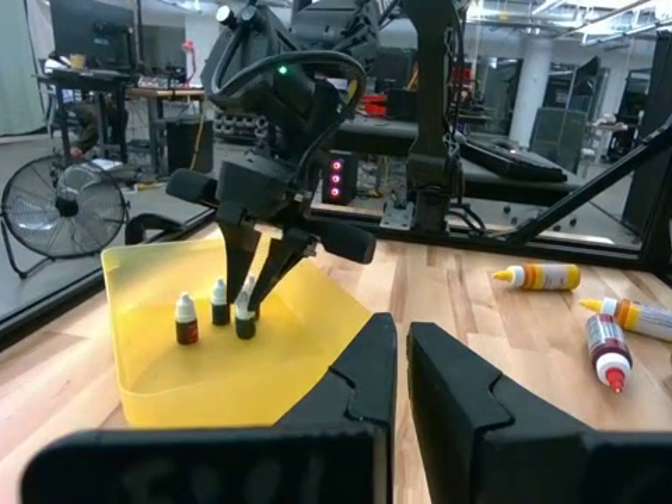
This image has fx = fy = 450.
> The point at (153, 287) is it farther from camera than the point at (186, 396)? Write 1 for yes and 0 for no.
1
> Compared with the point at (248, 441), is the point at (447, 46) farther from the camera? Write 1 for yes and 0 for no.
1
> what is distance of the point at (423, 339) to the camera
It's 9.1 centimeters away.
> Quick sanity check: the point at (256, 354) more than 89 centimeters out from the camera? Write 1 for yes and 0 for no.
0
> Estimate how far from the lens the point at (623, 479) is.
The point at (623, 479) sits about 3.5 centimeters away.
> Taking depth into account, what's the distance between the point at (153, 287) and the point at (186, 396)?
I'd say 24.6 centimeters.
